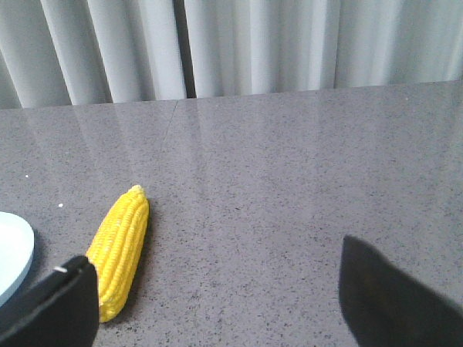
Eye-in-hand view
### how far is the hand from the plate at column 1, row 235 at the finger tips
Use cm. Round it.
42

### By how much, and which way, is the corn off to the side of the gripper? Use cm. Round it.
10 left

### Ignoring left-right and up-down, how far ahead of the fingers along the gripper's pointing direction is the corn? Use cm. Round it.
21

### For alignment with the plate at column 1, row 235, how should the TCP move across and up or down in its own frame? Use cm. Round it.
25 left; 15 down

